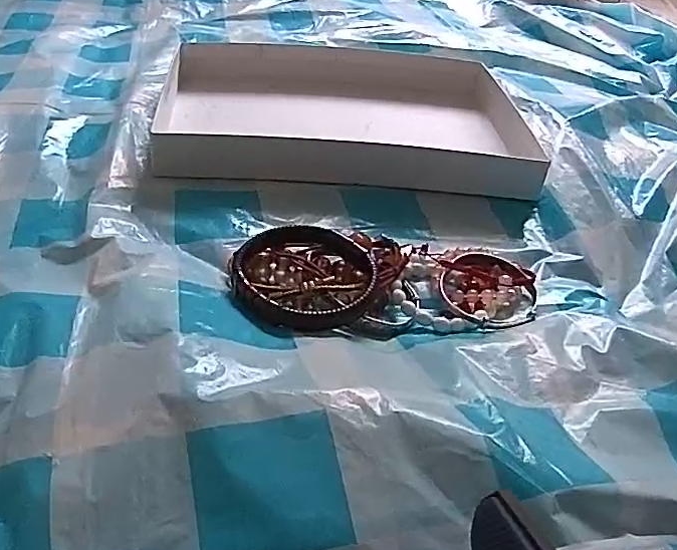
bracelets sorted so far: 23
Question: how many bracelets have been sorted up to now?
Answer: 23 bracelets have been sorted so far.

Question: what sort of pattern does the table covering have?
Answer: it has a checked pattern of teal blue and whitish squares.

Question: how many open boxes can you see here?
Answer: just one

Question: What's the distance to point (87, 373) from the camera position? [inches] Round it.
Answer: 10 inches

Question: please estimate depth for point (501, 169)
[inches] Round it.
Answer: 18 inches

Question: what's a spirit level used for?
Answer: it's used to check whether a surface is perfectly horizontal or vertical.

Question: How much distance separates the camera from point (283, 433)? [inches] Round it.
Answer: 9 inches

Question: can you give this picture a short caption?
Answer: a pile of bracelets and beads sits in front of an empty white box on a checked tablecloth.

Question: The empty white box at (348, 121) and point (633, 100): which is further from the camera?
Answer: Point (633, 100)

